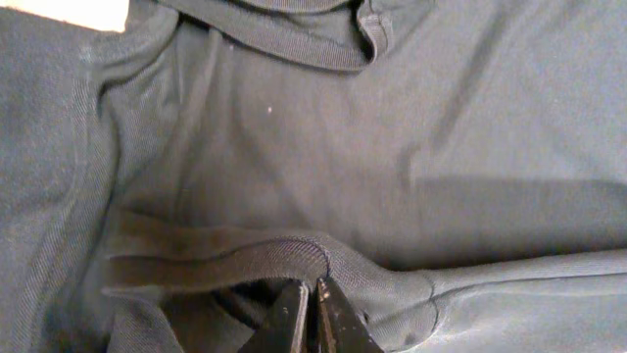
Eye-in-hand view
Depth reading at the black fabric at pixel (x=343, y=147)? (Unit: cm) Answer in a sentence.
The camera is separated from the black fabric at pixel (x=343, y=147) by 20.0 cm.

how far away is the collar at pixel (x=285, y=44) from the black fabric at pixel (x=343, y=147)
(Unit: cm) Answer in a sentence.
A straight line from the black fabric at pixel (x=343, y=147) to the collar at pixel (x=285, y=44) would be 7.1 cm long.

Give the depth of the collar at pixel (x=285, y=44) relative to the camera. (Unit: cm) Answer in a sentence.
Relative to the camera, the collar at pixel (x=285, y=44) sits at a depth of 18.8 cm.

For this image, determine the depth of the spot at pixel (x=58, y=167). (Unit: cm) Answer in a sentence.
The spot at pixel (x=58, y=167) is at a depth of 16.0 cm.

